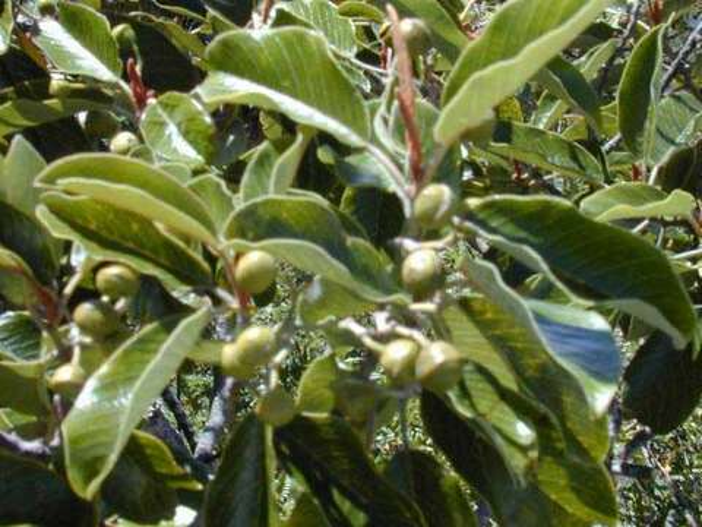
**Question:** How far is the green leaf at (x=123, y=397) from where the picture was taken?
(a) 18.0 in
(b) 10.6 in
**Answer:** (a) 18.0 in

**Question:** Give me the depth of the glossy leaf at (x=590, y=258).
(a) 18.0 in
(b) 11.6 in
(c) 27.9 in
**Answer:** (a) 18.0 in

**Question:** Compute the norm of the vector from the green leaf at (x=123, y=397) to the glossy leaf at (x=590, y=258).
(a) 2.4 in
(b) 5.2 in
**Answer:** (b) 5.2 in

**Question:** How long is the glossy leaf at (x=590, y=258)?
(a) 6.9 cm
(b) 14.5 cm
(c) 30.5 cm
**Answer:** (a) 6.9 cm

